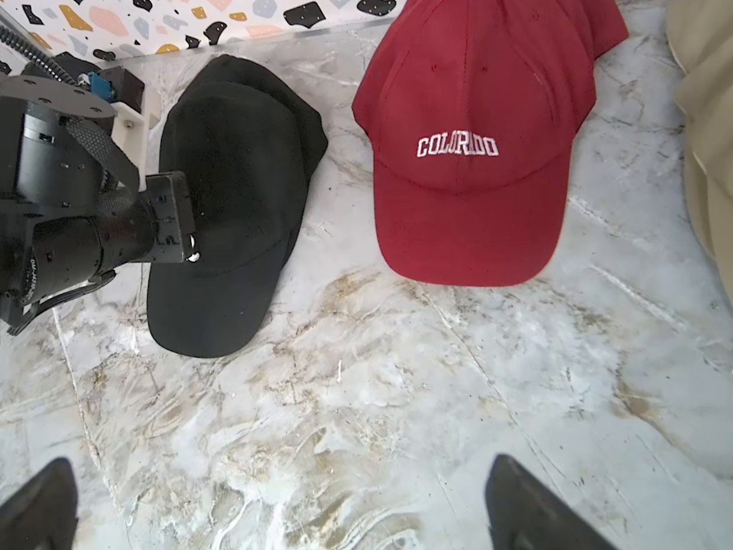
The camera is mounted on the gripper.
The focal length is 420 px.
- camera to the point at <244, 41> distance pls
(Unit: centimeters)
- It's roughly 56.9 centimeters from the lens.
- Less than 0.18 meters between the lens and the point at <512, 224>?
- Nope.
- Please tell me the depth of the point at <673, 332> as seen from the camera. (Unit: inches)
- Its depth is about 13.9 inches.
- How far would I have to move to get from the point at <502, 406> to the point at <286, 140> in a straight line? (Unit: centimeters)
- About 29.4 centimeters apart.
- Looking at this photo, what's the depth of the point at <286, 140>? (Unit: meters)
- Looks like 0.416 meters.
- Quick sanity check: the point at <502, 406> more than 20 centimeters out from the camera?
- Yep.
